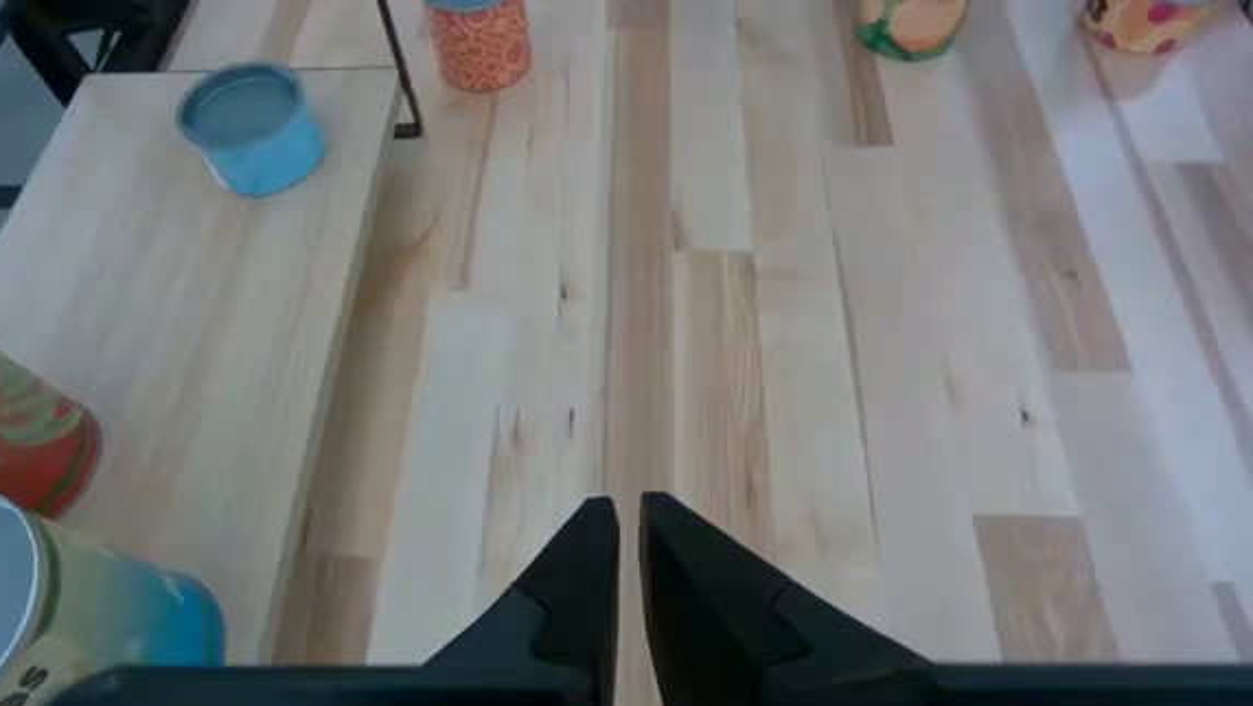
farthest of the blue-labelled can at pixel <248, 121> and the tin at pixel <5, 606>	The blue-labelled can.
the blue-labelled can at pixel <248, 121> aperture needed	2.2 inches.
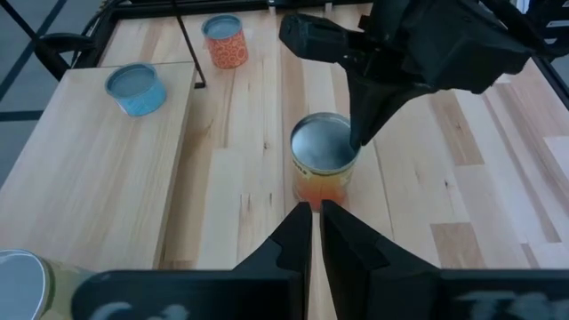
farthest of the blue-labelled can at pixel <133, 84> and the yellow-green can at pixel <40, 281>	The blue-labelled can.
